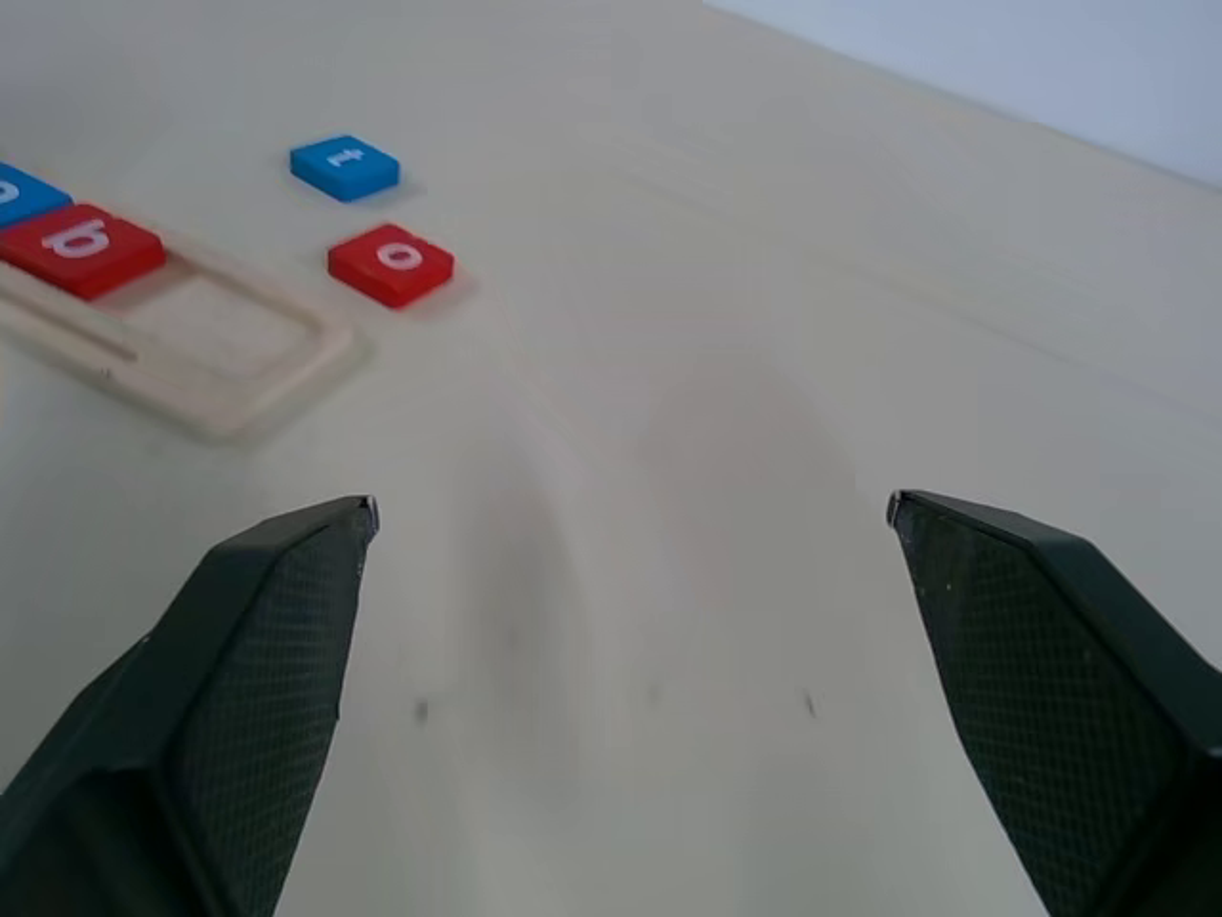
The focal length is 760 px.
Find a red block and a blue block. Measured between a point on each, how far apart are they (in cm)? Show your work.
Red block: pixel (388, 262), depth ~ 27.7 cm
Blue block: pixel (340, 167), depth ~ 32.1 cm
Offset across the image ~ 6.2 cm
Depth offset = 32.1 - 27.7 = 4.4 cm
Distance = sqrt(offset across the image**2 + depth offset**2) = sqrt(6.2**2 + 4.4**2) = 7.6 cm
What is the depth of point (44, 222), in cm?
25.1
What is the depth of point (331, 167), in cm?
32.0
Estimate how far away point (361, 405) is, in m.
0.234
